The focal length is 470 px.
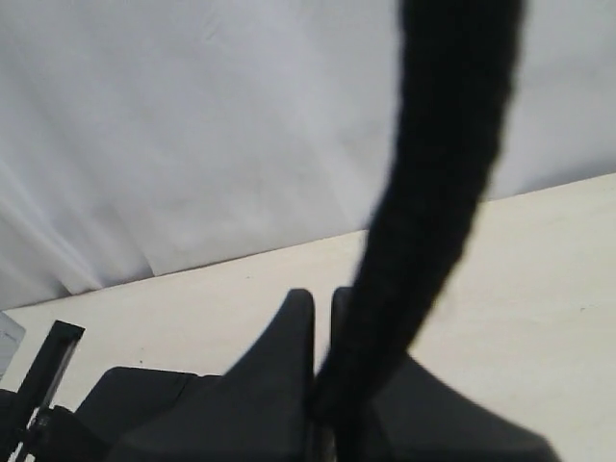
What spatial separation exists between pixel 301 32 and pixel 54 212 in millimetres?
415

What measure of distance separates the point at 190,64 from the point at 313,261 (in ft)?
0.809

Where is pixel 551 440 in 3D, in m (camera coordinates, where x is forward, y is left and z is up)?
(0.292, -0.149, -0.139)

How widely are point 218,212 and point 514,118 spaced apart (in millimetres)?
337

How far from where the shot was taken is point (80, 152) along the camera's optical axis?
1.839ft

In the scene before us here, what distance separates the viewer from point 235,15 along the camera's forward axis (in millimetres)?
437

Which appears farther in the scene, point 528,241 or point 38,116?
point 38,116

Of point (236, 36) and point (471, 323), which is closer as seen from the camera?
point (471, 323)

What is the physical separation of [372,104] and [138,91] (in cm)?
24.4

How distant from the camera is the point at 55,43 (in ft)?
1.592

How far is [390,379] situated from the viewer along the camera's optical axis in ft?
0.249

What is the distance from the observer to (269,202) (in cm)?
54.9

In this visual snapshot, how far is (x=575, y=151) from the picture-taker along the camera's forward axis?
462 mm

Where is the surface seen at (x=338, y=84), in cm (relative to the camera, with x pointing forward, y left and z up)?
(46.0, -3.0, 12.3)

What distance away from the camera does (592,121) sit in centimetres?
44.3

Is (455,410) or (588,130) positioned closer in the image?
(455,410)

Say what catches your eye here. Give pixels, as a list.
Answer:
- cord (433, 173)

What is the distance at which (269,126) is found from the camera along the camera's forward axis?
496 millimetres
